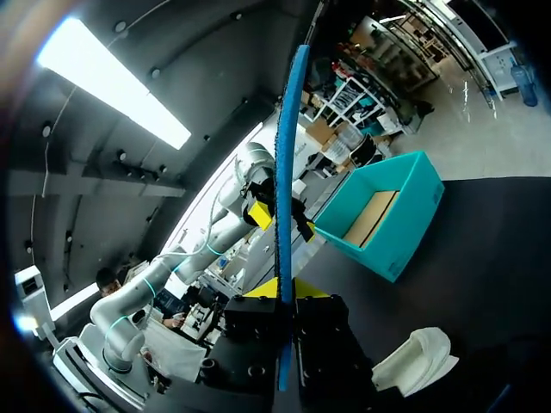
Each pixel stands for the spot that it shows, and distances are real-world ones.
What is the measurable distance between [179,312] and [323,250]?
2564mm

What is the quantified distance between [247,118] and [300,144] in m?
1.660

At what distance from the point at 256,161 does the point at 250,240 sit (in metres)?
4.247

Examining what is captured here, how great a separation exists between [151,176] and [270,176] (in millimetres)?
3807

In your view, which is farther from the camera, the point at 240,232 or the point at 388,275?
the point at 240,232

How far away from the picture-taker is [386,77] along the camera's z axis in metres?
2.289

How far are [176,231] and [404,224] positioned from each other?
533.1 cm

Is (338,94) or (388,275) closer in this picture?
(388,275)

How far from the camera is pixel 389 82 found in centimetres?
232.0

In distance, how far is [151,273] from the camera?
489mm

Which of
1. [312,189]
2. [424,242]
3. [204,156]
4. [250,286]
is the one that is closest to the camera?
[424,242]

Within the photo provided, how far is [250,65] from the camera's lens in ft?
10.079

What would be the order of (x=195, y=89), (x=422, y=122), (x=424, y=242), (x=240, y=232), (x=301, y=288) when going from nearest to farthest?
(x=301, y=288) < (x=424, y=242) < (x=240, y=232) < (x=422, y=122) < (x=195, y=89)

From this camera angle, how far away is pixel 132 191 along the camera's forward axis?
223.6 cm

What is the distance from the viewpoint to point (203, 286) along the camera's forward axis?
201.7 cm

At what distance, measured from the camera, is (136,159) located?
2.320 m

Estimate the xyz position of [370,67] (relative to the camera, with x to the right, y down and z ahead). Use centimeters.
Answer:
(137.1, -238.2, 203.1)

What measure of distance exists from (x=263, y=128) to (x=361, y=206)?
15.360 ft

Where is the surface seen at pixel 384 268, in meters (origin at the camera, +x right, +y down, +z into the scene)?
(0.205, 0.121, 0.331)

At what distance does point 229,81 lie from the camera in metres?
3.047

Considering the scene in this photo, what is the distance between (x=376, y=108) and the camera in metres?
2.563

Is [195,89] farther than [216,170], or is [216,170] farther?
[216,170]

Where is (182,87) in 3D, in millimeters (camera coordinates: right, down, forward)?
(-1765, -2109, 2135)
